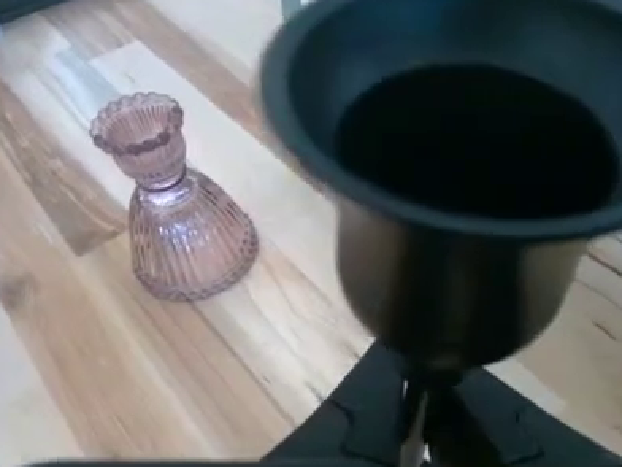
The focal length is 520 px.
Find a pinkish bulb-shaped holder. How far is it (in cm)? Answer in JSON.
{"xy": [192, 227], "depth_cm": 25.4}
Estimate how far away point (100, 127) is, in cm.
21.5
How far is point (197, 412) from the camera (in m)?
0.234
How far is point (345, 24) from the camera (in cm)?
6.7
